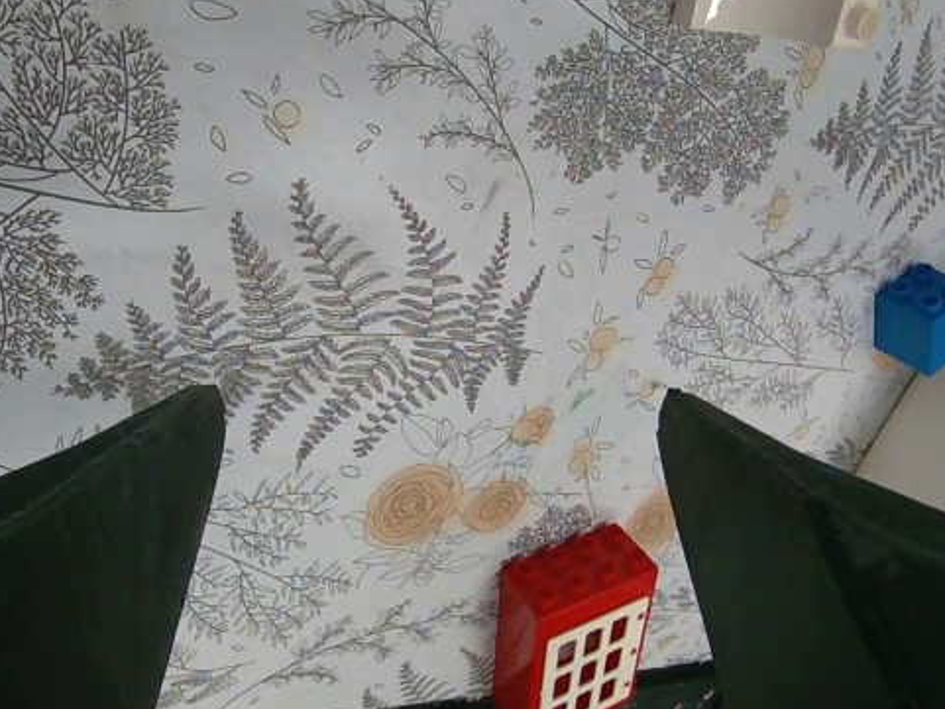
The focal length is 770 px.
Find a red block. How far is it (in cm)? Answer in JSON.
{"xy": [574, 601], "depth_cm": 32.4}
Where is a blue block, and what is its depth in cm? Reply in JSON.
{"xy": [928, 307], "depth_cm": 35.9}
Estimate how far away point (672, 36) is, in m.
0.253
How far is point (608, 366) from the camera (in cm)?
31.3
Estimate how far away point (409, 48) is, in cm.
21.4
